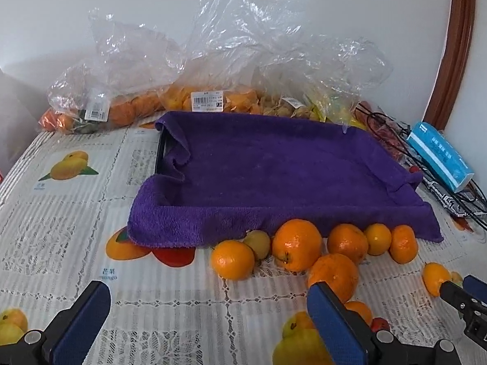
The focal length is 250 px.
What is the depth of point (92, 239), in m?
0.223
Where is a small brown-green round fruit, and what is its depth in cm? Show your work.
Pixel: (258, 240)
Edge pixels: (250, 231), (267, 255)
Span in pixels = sqrt((267 - 250)**2 + (255 - 231)**2) = 29 px
Physical span ~ 2.5 cm
Distance = focal length * physical span / span in pixels = 250 * 2.5 / 29 = 21.6 cm
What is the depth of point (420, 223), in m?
0.233
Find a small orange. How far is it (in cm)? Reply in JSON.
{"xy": [335, 270], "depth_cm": 17.1}
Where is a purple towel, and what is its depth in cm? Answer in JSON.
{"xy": [235, 174], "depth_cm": 29.8}
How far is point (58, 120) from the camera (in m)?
0.346
